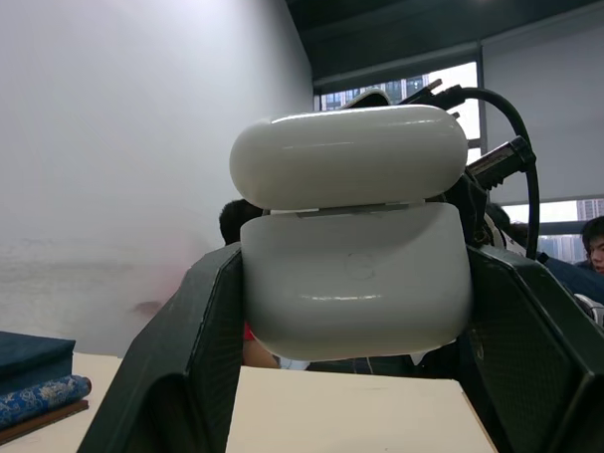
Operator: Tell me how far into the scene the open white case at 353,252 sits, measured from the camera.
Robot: 89 mm
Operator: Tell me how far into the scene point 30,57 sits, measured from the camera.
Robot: 859 mm
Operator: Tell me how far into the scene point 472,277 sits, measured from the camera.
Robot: 90 mm
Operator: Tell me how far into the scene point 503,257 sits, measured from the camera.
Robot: 81 mm
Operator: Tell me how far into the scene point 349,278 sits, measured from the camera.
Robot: 87 mm
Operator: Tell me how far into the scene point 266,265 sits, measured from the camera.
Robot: 90 mm
